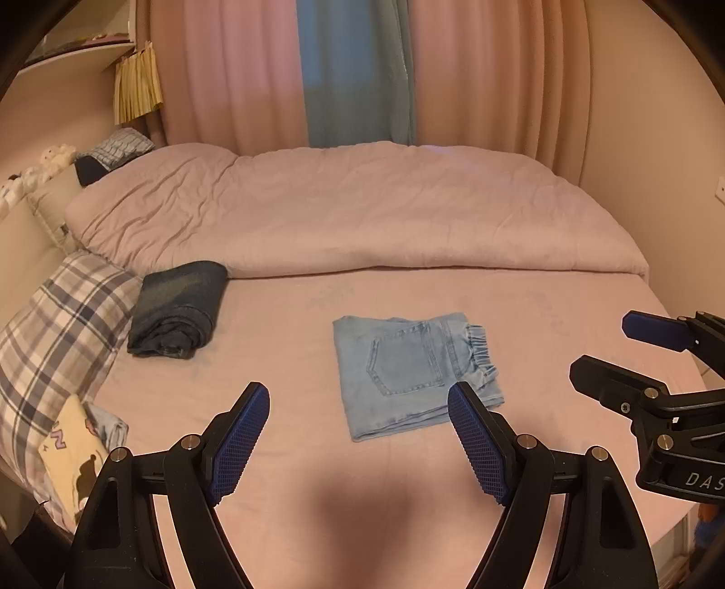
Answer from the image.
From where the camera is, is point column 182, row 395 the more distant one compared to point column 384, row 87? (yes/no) no
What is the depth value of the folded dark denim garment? 42.0 centimetres
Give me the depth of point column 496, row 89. 80.8 centimetres
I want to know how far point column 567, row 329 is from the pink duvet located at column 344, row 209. 56.4 centimetres
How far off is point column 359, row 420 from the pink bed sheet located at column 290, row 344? 18.6 centimetres
